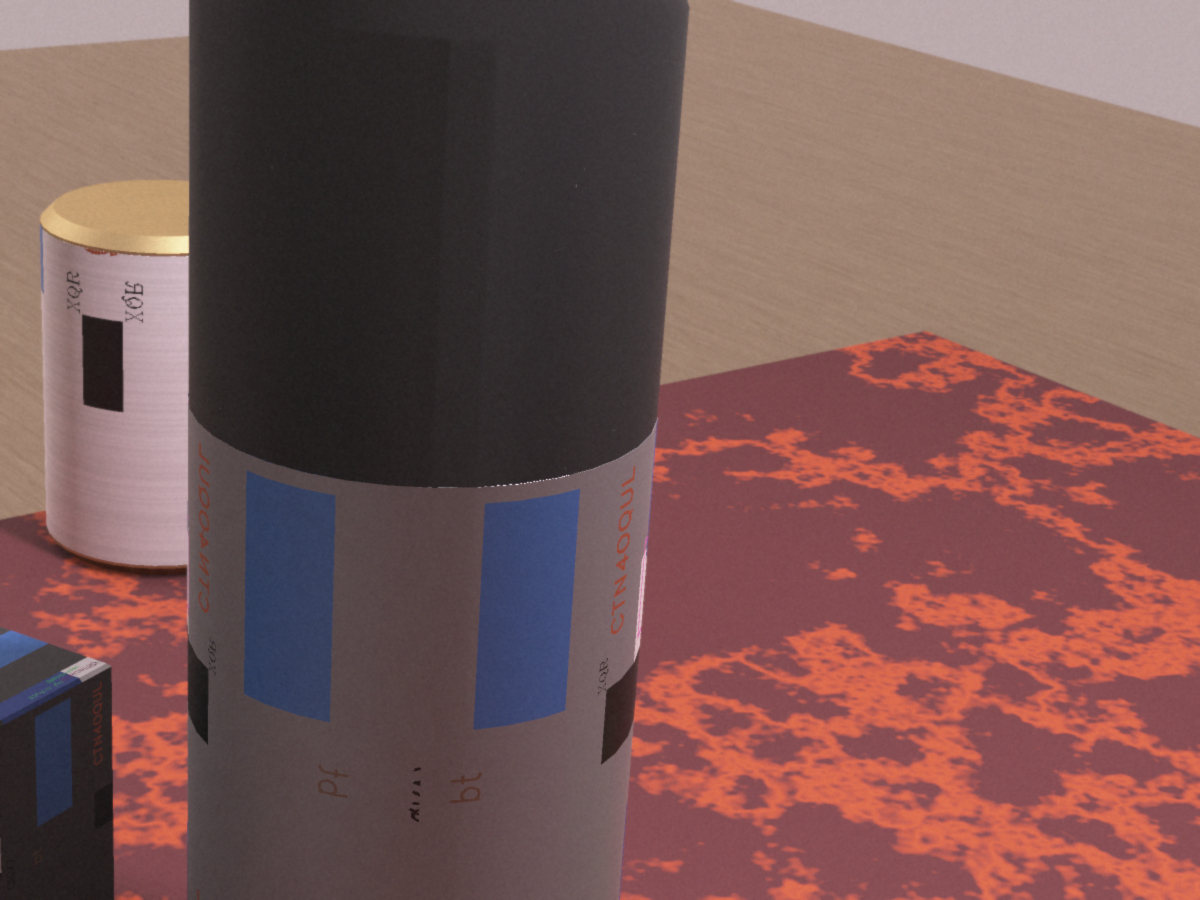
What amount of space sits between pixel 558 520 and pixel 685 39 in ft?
0.287

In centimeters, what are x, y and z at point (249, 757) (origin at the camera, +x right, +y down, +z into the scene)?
(-6.4, 5.7, 42.5)

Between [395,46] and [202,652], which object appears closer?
[395,46]

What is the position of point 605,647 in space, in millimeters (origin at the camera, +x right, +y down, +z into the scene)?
(1, 37, 428)

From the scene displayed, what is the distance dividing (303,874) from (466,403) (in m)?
0.098

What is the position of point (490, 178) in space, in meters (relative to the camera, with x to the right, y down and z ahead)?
(-0.018, -0.044, 0.378)

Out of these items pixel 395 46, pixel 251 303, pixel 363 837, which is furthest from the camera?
pixel 363 837

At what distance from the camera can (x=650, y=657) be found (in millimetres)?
693

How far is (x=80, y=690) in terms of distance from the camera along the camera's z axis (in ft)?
1.627

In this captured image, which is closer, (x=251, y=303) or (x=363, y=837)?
(x=251, y=303)

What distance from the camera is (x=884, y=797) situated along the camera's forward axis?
0.622 meters

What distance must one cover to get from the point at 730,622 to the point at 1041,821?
5.40 inches

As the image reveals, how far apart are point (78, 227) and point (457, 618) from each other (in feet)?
1.078

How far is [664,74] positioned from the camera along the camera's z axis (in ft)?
1.297

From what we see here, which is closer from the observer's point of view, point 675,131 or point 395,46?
point 395,46

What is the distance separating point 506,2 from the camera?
0.371 metres

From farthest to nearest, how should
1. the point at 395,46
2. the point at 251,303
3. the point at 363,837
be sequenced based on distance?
the point at 363,837, the point at 251,303, the point at 395,46

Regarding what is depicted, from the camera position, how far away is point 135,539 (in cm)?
71.6

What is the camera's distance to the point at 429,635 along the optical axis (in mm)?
406

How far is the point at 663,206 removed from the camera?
40.8 centimetres

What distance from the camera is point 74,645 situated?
675 millimetres

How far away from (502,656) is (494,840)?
3.8cm

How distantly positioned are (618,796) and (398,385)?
10.7cm
